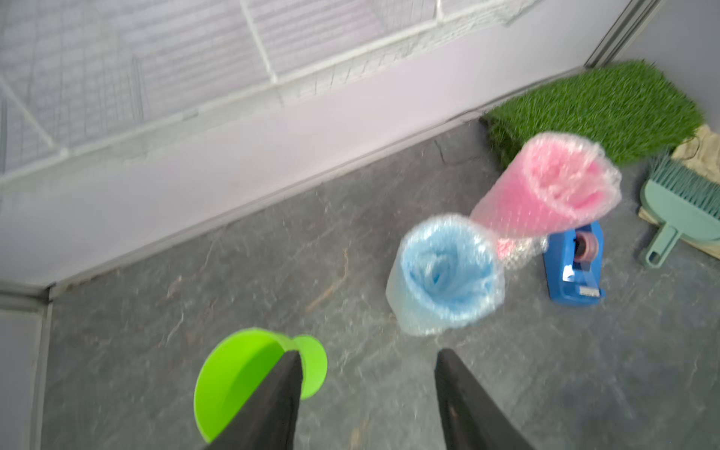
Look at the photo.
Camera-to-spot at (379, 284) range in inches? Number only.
15.7

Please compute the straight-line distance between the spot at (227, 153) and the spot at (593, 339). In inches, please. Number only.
23.4

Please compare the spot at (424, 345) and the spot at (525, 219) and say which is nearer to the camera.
spot at (525, 219)

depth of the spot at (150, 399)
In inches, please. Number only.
14.3

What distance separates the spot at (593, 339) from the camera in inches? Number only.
13.7

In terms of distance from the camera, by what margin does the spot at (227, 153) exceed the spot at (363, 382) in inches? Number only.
2.2

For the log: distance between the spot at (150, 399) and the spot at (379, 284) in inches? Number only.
14.5

